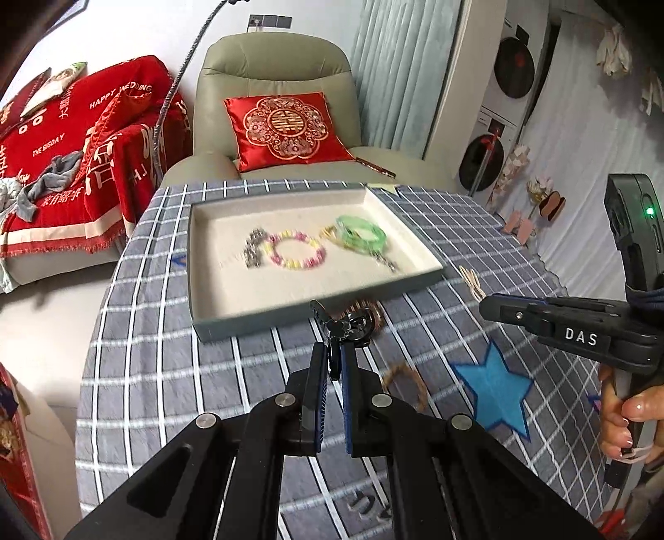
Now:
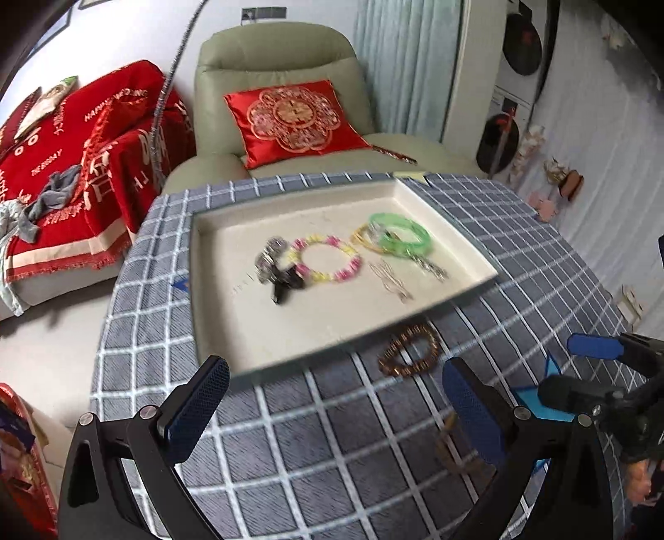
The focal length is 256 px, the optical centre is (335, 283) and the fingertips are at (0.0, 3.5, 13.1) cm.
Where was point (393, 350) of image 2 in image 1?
[342, 316]
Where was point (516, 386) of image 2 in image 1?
[455, 361]
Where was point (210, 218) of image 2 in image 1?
[205, 209]
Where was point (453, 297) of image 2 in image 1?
[398, 280]
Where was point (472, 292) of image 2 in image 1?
[418, 282]
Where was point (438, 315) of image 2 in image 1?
[386, 298]
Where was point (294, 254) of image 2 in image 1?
[269, 246]
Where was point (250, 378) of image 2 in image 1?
[228, 330]
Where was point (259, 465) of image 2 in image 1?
[227, 398]
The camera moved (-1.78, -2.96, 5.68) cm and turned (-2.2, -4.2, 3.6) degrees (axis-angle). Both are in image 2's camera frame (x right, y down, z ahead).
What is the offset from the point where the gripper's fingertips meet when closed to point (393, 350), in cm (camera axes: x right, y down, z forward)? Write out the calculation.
In image 1: (342, 316)
Lens distortion: small
With the camera's turn undone = (342, 316) rotated by (2.2, 4.2, -3.6) degrees = (363, 305)
Disparity in y = 305 − 350 = -45 px
Pixels from centre = 305 − 283 = 22 px
Depth = (focal length × move down − pixels from centre × move ahead) ÷ disparity = (256 × (-2.96) − 22 × 5.68) ÷ (-45) = (-757.76 − 124.96) ÷ (-45) = -882.72 ÷ (-45) = 19.6 cm
Right of the camera ≈ 4.7 cm
Down from the camera ≈ 5.3 cm
Offset = (right, down, depth) − fingertips = (4.7, 5.3, 19.6) − (0.0, 3.5, 13.1) = (4.7, 1.8, 6.5) cm
If I closed now, would that point be between the fingertips? no
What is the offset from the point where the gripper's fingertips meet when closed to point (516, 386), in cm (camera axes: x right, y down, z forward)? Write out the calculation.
In image 1: (455, 361)
Lens distortion: too large to triangulate
Depth ≈ 17.8 cm
Right of the camera ≈ 16.7 cm
Down from the camera ≈ 9.4 cm
Offset = (right, down, depth) − fingertips = (16.7, 9.4, 17.8) − (0.0, 3.5, 13.1) = (16.7, 5.9, 4.7) cm
If I closed now, would that point be between the fingertips? no
